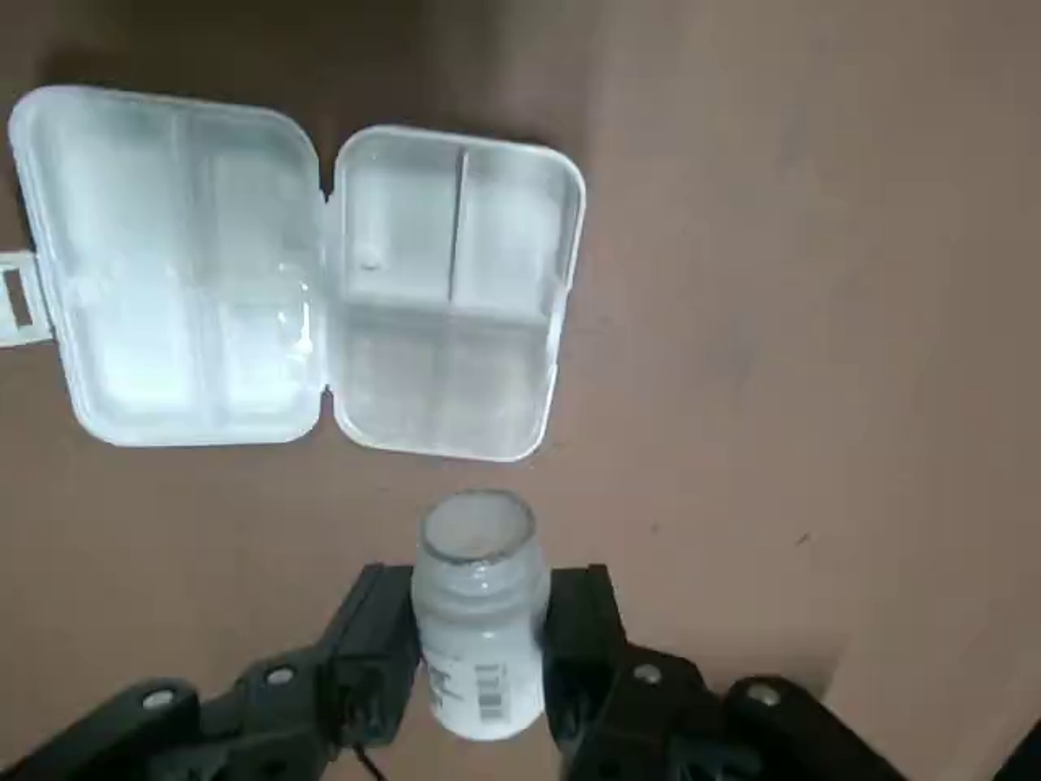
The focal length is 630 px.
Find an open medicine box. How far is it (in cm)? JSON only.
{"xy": [439, 293], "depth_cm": 20.6}
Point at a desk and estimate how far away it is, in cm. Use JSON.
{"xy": [781, 326], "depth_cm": 24.7}
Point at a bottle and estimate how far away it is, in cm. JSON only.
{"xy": [474, 550], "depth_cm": 11.5}
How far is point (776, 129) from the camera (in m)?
0.21
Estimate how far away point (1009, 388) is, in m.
0.28
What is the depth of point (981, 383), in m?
0.27
